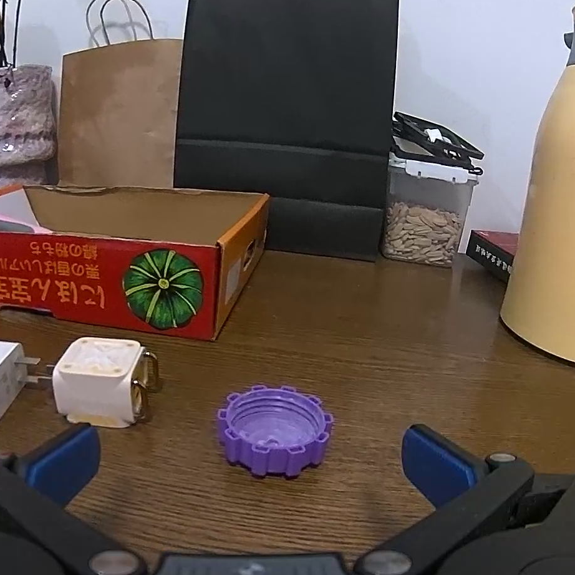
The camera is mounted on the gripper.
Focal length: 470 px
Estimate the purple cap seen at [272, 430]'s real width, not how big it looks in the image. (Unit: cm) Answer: I'd put it at 5.2 centimeters.
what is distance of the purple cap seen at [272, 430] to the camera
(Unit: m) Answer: The depth is 0.218 meters.
